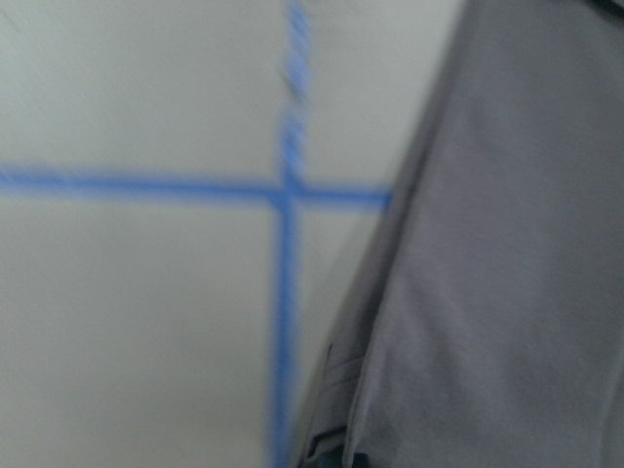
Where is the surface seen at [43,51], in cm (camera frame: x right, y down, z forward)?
(-13.7, -9.5, 23.0)

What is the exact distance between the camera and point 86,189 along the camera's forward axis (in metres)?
0.219

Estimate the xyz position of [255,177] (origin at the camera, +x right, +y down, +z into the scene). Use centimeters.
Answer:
(-2.8, -2.9, 22.1)

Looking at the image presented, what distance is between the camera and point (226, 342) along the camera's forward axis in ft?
0.680

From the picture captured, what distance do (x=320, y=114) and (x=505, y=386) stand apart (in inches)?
6.22

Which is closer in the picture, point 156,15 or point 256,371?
point 256,371

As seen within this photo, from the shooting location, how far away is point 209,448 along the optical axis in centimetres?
20.0

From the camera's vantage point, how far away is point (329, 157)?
0.222 metres

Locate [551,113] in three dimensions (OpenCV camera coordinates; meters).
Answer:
(0.122, -0.063, 0.232)

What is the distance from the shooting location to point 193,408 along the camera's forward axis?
203 mm

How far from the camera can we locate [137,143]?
220mm

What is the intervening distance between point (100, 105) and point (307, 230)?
120 millimetres

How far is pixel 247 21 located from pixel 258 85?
36mm

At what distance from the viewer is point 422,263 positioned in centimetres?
21.6

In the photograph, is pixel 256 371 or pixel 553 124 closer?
pixel 256 371

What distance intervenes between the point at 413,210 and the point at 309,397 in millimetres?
100

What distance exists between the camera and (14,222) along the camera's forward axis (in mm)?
211

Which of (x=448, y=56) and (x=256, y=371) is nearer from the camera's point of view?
(x=256, y=371)

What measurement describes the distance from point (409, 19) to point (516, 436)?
213mm

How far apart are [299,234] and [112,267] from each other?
8.7 centimetres

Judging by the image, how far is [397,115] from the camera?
0.226m
